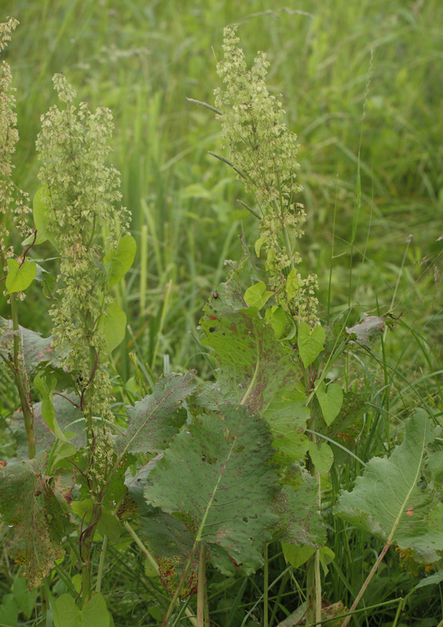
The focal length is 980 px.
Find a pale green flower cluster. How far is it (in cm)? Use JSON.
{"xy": [81, 232], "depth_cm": 102.4}
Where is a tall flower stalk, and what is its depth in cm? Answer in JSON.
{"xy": [266, 174], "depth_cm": 108.8}
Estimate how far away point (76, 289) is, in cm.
101.5
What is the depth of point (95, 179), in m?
1.010
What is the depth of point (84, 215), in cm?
99.5
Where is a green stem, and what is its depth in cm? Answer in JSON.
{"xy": [23, 381], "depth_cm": 117.3}
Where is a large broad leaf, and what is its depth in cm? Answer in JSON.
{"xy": [256, 368], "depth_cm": 107.5}
